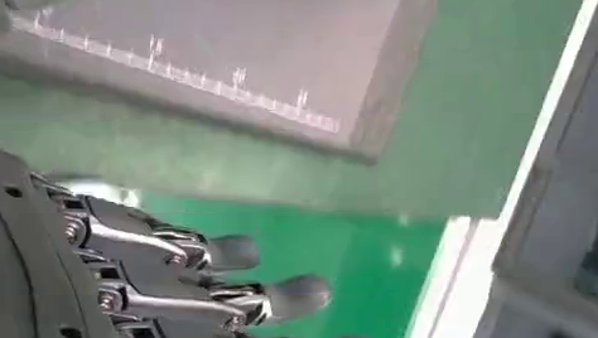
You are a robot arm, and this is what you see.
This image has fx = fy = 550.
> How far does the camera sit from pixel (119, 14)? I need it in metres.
0.214 metres
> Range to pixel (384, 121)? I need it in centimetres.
35.9 centimetres
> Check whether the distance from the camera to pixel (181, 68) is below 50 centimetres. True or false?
true
